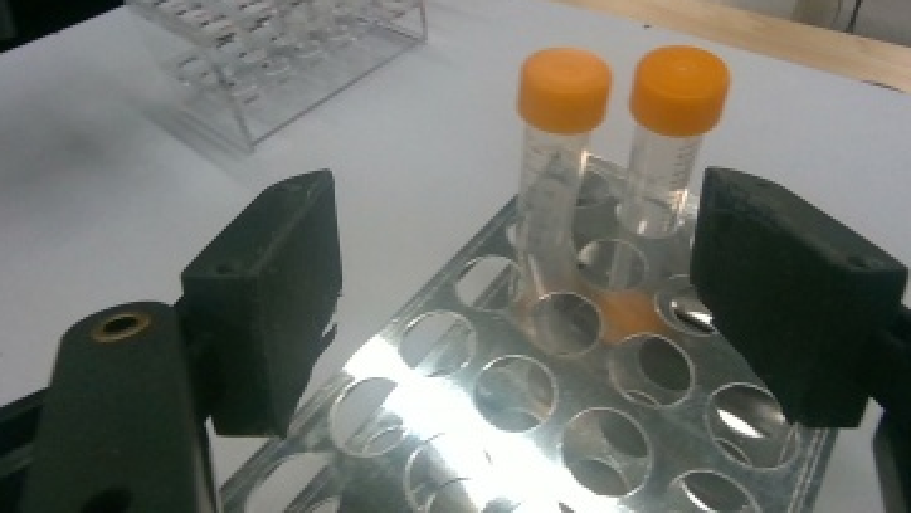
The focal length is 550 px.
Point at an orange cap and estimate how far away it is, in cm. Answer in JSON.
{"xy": [564, 86], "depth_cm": 11.9}
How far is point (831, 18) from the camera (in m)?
1.354
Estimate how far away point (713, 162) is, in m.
0.288
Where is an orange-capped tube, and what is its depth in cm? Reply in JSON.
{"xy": [683, 76], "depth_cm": 12.1}
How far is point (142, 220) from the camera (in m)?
0.283
